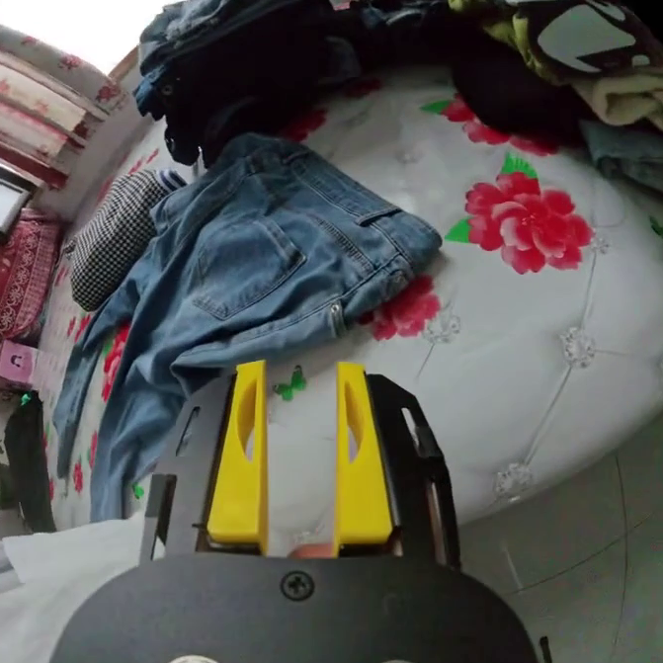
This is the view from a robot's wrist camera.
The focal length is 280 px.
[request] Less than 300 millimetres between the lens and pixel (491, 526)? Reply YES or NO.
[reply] YES
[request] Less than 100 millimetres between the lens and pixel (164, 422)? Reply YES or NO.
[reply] NO
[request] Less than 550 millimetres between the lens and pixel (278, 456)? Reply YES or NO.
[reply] YES
